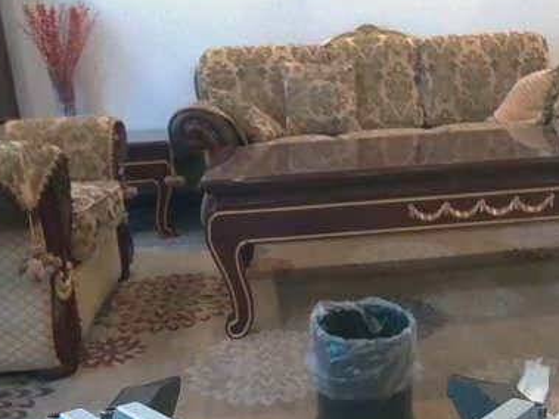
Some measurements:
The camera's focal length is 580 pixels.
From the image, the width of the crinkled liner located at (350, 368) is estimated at 0.21 m.
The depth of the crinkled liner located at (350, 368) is 1.20 m.
